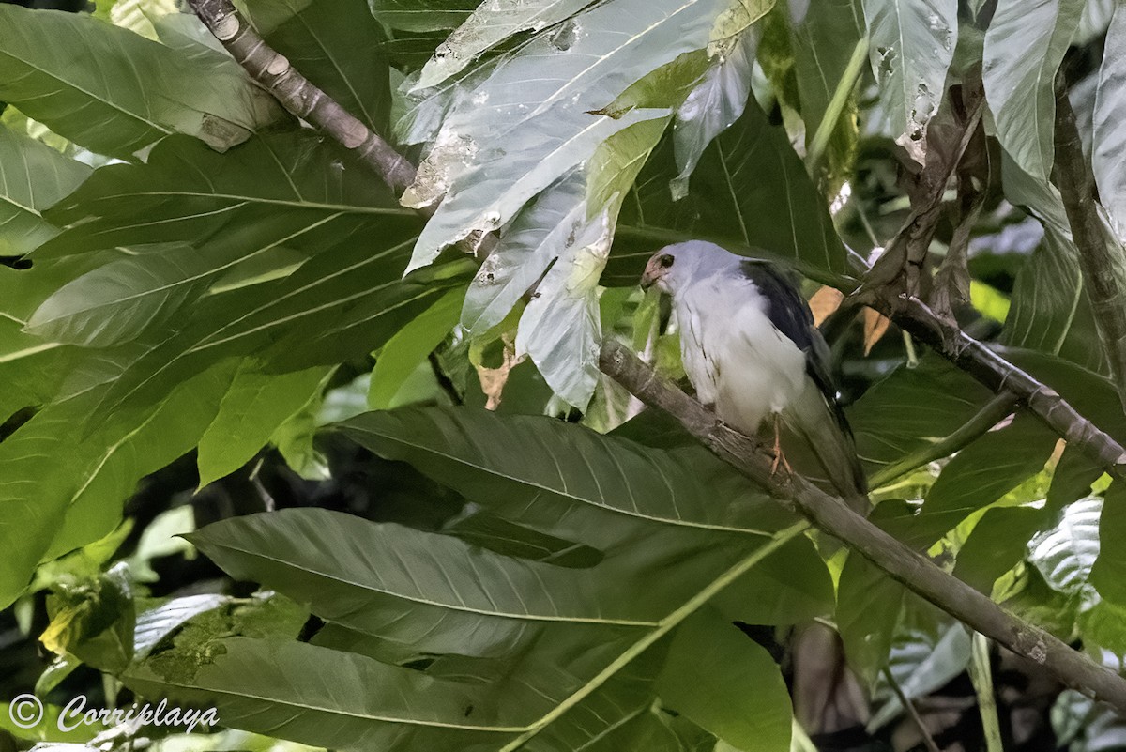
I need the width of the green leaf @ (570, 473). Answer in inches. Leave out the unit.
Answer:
4.1
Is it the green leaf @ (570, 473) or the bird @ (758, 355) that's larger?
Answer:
green leaf
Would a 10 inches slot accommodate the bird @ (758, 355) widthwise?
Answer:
Yes.
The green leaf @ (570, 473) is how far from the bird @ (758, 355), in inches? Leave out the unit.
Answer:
8.4
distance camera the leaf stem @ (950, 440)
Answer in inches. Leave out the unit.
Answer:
46.5
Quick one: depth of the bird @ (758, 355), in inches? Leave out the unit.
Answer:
44.6
